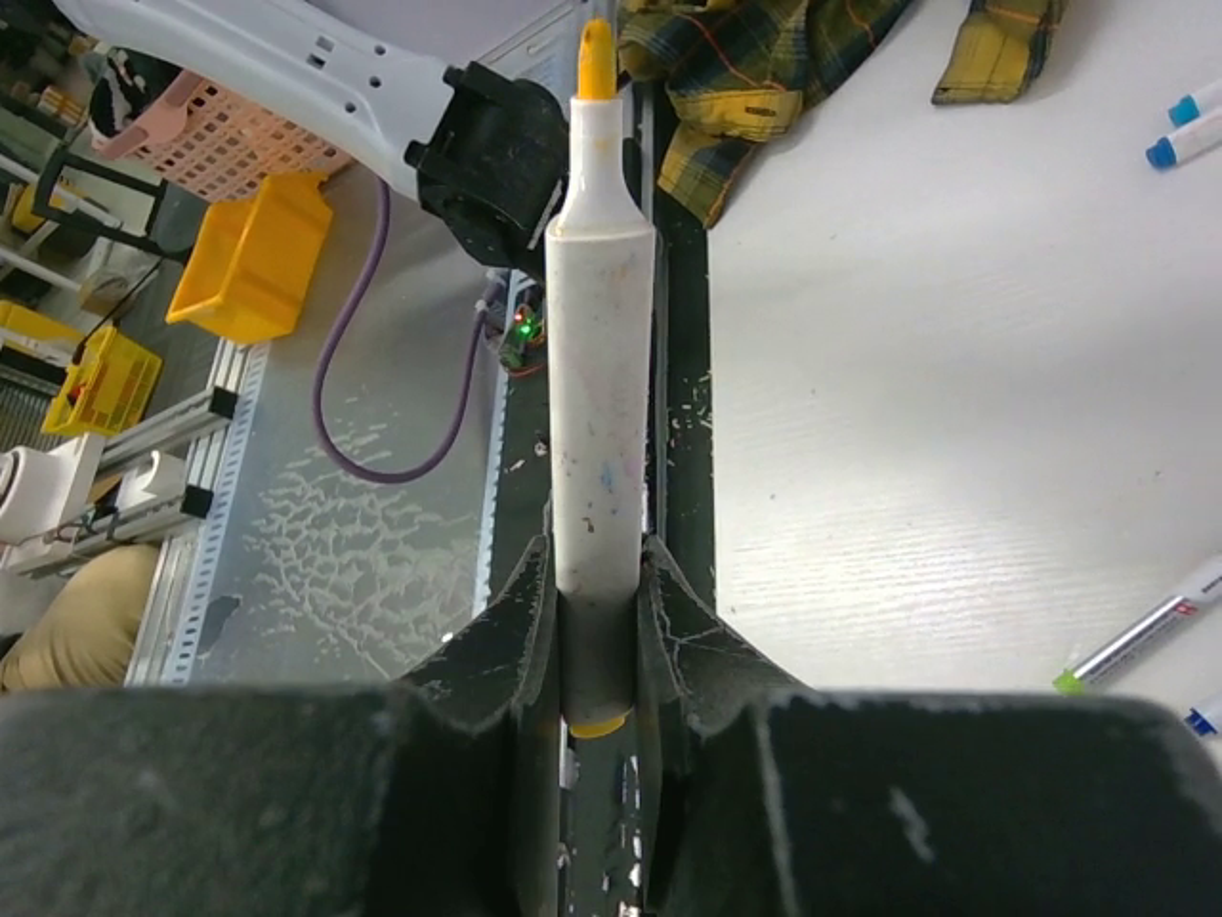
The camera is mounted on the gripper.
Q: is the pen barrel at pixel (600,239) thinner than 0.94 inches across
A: Yep
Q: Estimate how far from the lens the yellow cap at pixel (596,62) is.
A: 8.4 centimeters
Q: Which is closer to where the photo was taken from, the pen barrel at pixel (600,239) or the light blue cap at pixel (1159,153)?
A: The pen barrel
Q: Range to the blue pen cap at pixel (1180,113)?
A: 31.6 centimeters
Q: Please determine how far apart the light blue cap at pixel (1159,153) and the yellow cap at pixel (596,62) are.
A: 34.1 centimeters
